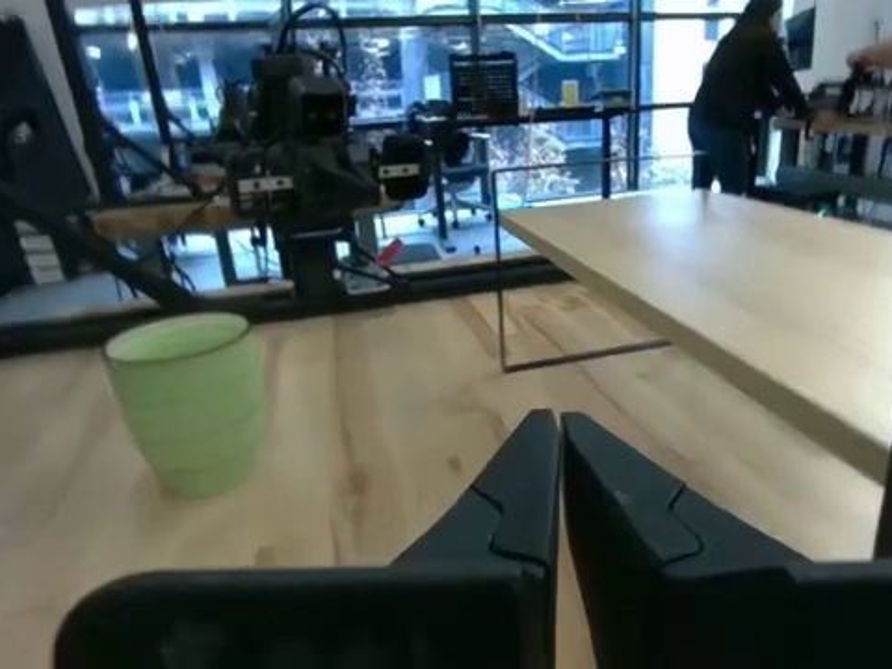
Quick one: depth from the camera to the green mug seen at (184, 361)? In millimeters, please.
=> Roughly 352 mm.
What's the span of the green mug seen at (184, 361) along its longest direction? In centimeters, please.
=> Roughly 12.5 cm.
